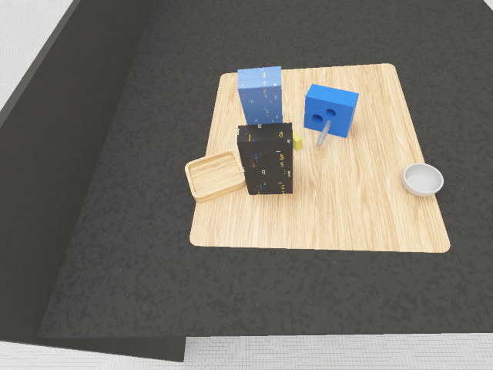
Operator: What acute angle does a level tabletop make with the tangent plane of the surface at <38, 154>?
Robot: 90°
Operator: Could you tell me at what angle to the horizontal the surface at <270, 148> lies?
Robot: 90°
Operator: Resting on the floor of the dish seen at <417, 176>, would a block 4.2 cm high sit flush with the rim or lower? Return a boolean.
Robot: False
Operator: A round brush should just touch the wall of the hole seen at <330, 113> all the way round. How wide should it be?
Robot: 2.1 cm
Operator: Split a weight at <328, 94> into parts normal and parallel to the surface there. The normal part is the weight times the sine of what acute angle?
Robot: 90°
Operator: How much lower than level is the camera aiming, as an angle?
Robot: 56°
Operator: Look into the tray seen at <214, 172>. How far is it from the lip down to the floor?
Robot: 1.4 cm
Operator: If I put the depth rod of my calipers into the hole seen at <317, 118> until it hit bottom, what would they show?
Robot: 2.2 cm
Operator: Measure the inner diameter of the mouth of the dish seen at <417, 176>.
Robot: 5.9 cm
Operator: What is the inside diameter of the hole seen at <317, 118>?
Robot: 2.5 cm
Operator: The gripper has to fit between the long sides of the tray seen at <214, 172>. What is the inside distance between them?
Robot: 8.2 cm
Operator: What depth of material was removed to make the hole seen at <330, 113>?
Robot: 1.6 cm
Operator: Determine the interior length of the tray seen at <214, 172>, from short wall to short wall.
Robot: 9.8 cm
